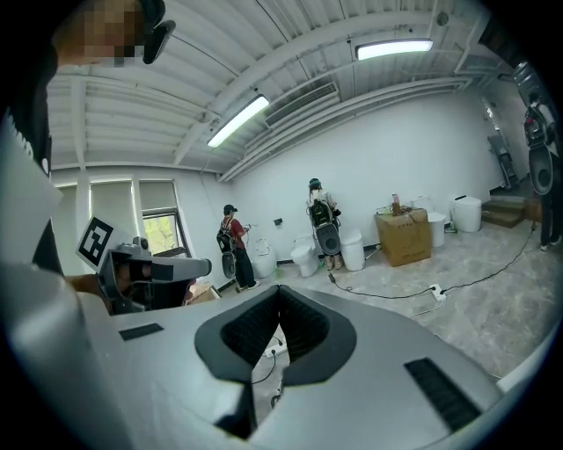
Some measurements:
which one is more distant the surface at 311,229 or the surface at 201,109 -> The surface at 311,229 is more distant.
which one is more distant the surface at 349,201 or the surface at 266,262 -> The surface at 266,262 is more distant.
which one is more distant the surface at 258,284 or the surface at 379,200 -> The surface at 258,284 is more distant.
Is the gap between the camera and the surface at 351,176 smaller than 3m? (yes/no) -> yes
